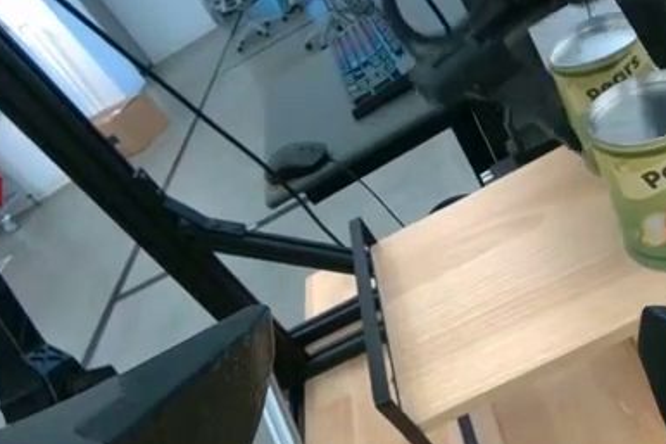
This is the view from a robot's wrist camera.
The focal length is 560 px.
Question: what sideways move puts the gripper in line with the cans (m)? No need to be exact. Reply in plain English.
Answer: Probably 0.12 m to the right.

Question: what depth is the cans at
Answer in m. No need to be exact. Reply in plain English.
Answer: 0.29 m.

